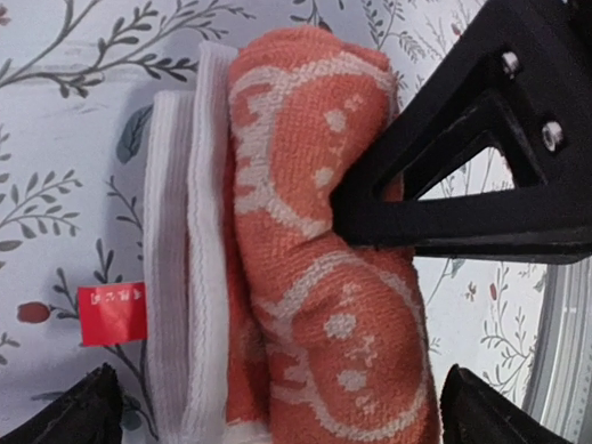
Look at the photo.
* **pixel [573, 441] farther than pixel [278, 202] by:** 18 cm
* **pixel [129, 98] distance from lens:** 11 cm
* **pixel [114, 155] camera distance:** 11 cm
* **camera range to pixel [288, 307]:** 9 cm
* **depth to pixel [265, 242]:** 9 cm
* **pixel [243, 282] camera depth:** 10 cm
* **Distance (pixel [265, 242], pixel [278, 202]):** 1 cm
